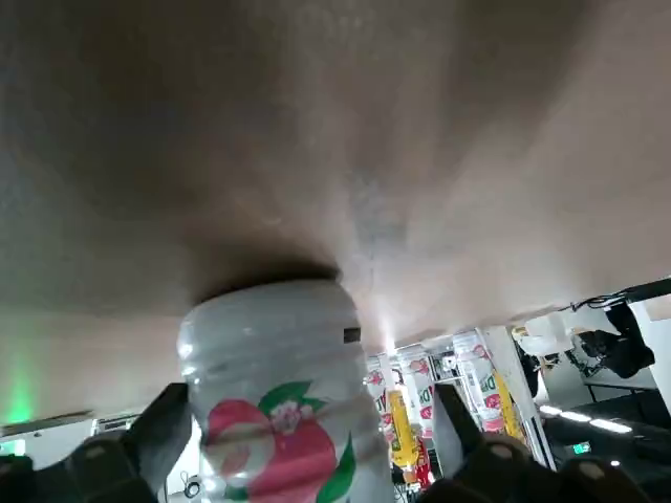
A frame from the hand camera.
1. Any idea how far the spot at column 287, row 396 is from the spot at column 635, row 202 in centimetres? A rough figure will do.
13cm
2. For this image, determine the depth of the spot at column 157, row 300. (Unit: centimetres) A rough figure will do.
12cm
3. Of the spot at column 14, row 308 and the spot at column 635, row 202, is the latter farther from the camera?
Yes
4. How far into the scene is the spot at column 287, row 396, counting from the camera in centimetres? A rough figure will do.
11cm
5. what depth is the spot at column 226, row 247 at
(Unit: centimetres) A rough figure will do.
10cm
6. How much deeper does the spot at column 490, row 371 sit in the image than the spot at column 316, row 146 in centimetres? A rough figure will do.
77cm
